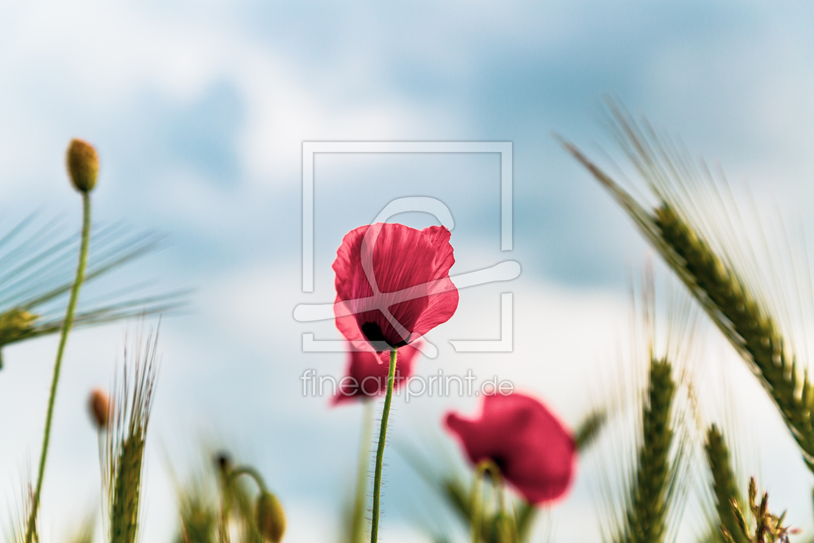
The length of the green seed pod at (82, 165) is about 19 millimeters.
A gripper closing on the green seed pod at (82, 165) needs an opening of about 11 millimeters.
The image puts the green seed pod at (82, 165) at a depth of 279 millimeters.
